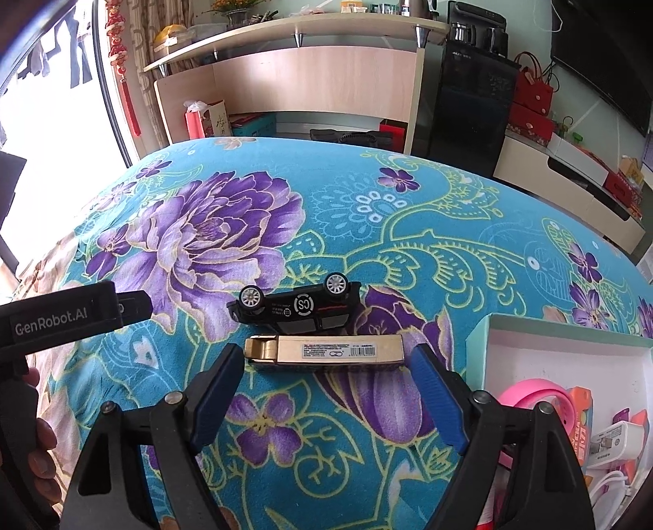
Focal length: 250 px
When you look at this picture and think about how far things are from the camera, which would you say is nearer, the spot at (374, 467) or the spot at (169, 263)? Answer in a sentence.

I'd say the spot at (374, 467).

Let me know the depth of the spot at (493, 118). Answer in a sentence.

The spot at (493, 118) sits about 71.1 centimeters away.

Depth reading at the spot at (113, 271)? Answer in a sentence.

I'd estimate 17.3 centimeters.

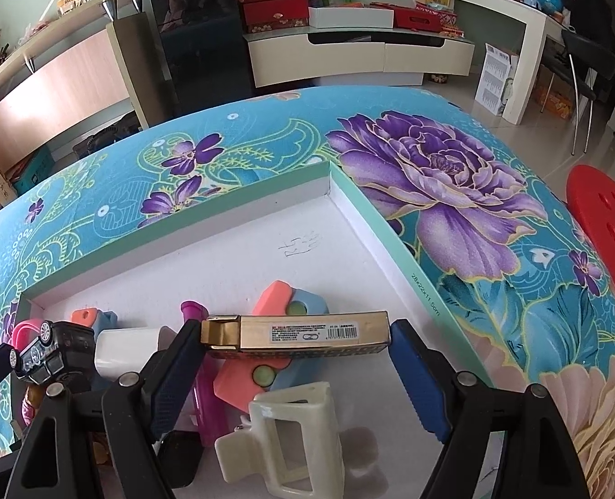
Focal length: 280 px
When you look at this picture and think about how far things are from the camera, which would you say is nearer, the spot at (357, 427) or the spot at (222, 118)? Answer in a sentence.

I'd say the spot at (357, 427).

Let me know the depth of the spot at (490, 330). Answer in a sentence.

The spot at (490, 330) sits about 13.8 centimeters away.

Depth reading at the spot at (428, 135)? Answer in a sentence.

I'd estimate 25.4 centimeters.

